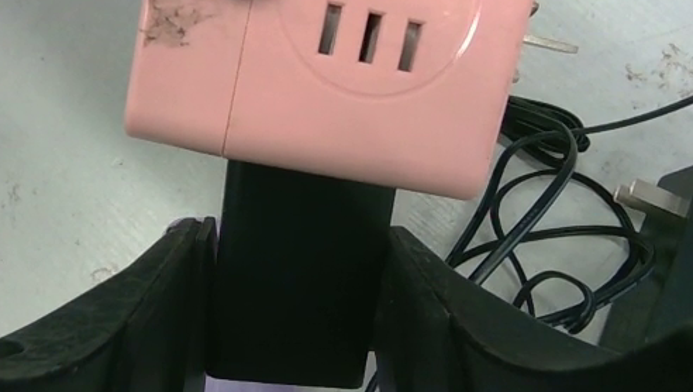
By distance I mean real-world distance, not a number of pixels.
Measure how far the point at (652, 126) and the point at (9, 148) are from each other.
~25.2 cm.
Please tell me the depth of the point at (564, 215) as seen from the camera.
~23.2 cm.
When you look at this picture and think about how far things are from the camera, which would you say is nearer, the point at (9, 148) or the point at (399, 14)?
The point at (399, 14).
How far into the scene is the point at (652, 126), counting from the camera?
~23.3 cm.
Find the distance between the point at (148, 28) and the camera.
~8.7 cm.
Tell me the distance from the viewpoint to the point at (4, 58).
~24.4 cm.
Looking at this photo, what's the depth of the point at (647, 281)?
~20.9 cm.
